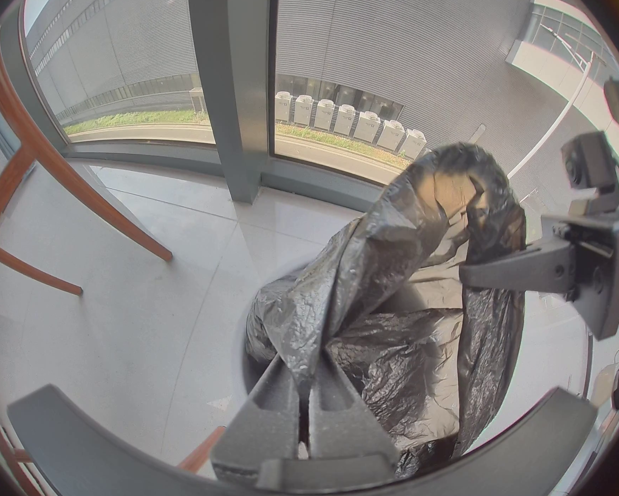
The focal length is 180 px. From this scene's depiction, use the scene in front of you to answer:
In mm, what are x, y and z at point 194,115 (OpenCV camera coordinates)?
(-341, -400, 415)

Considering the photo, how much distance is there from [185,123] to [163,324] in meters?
0.591

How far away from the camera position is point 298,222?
489mm

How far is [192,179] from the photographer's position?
503 mm

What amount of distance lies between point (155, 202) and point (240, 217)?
11.73 inches

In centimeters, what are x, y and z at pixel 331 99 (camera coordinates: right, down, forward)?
(5.5, -34.3, 35.2)

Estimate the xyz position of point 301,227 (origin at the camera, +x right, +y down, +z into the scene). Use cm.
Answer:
(-2.1, -5.5, 48.5)

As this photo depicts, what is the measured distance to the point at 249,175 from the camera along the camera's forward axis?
41.0cm

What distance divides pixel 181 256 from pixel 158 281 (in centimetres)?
8.7

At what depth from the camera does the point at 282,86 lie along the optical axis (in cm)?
33.9

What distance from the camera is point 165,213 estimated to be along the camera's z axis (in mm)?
442

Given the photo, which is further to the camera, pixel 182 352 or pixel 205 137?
pixel 205 137

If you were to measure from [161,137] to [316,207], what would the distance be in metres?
0.629

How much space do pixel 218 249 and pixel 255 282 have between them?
0.422 ft

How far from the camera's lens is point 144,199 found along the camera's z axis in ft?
1.469

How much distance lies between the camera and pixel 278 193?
0.520 m

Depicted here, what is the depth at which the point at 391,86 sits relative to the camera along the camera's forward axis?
295 millimetres

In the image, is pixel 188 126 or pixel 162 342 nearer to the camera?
pixel 162 342

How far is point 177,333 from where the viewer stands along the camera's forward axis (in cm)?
32.6

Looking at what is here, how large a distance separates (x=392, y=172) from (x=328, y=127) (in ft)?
0.727

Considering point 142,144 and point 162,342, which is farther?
point 142,144
